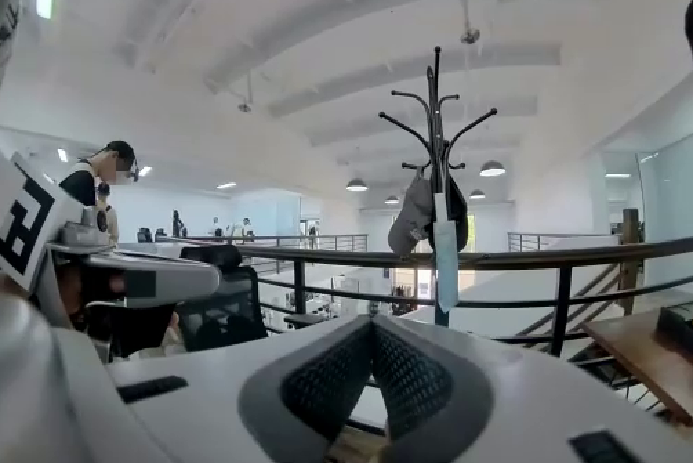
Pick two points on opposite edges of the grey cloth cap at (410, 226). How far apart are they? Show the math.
Actual size ≈ 26.3 cm
Opposite edges: (399, 254), (430, 183)
Size in pixels = sqrt((430 - 399)^2 + (254 - 183)^2) = 77 px
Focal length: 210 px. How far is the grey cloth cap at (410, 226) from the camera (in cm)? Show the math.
Depth = focal length * actual size / size in pixels = 210 * 26.3 / 77 = 71.7 cm
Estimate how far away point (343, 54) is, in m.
2.762
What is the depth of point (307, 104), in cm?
390.7
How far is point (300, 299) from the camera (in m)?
1.242
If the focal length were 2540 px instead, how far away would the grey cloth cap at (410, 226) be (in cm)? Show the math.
Depth = focal length * actual size / size in pixels = 2540 * 26.3 / 77 = 867.6 cm
